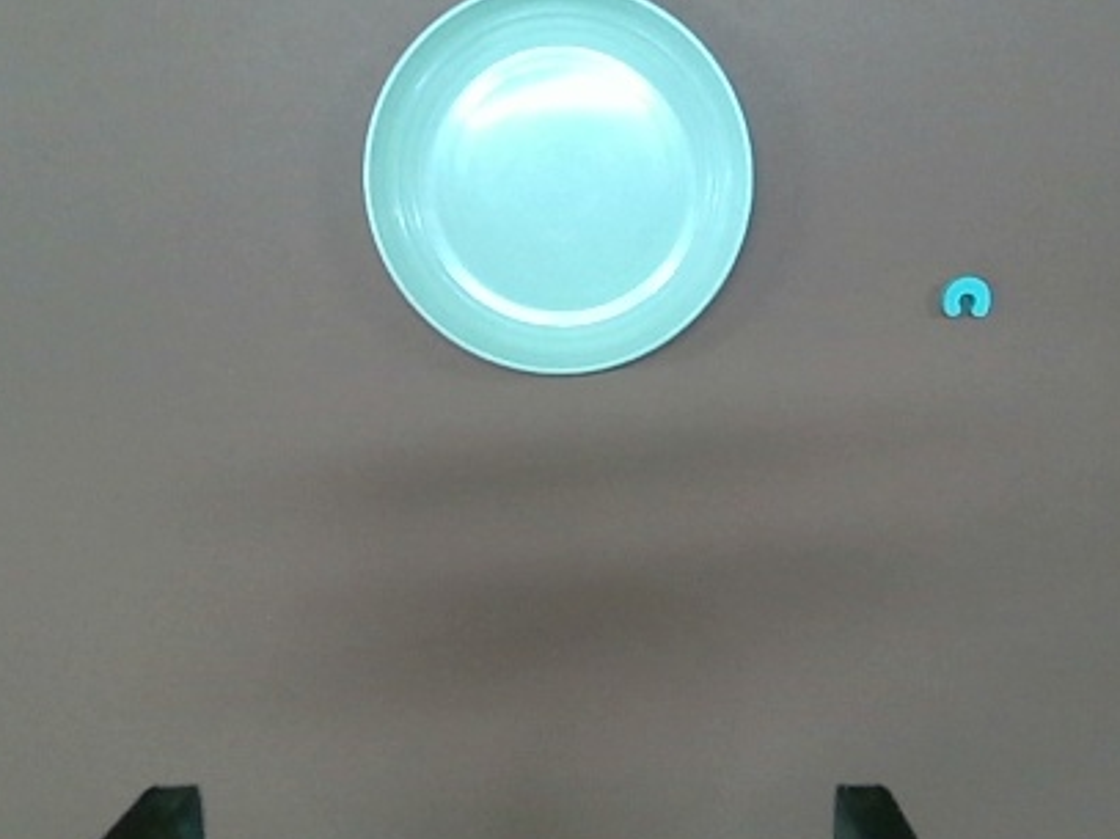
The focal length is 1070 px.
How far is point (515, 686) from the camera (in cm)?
62.0
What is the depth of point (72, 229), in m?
0.571
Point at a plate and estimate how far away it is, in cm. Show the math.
Position in the image: (560, 147)
Endpoints: (364, 176), (752, 176)
Span in pixels = 752 − 364 = 388 px
True span ≈ 19.7 cm
Depth = focal length × true span ÷ span in pixels = 1070 × 19.7 ÷ 388 = 54.3 cm
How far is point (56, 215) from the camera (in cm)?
57.0
